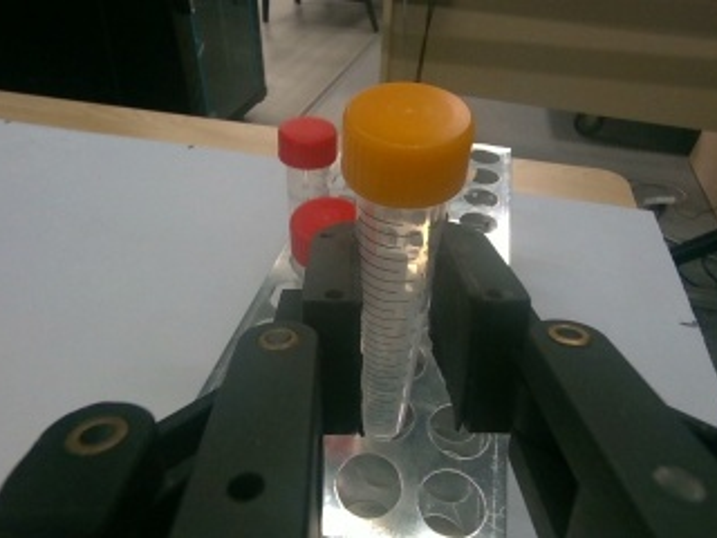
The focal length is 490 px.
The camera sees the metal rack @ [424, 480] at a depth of 0.5 feet.
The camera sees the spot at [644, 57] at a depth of 4.3 feet.
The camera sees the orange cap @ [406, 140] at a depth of 0.2 feet.
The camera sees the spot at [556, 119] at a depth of 7.1 feet.
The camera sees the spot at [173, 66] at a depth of 4.7 feet.
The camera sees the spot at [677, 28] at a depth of 4.1 feet.
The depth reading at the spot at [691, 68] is 4.2 feet.
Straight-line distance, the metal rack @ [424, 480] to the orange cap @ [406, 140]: 0.4 feet.
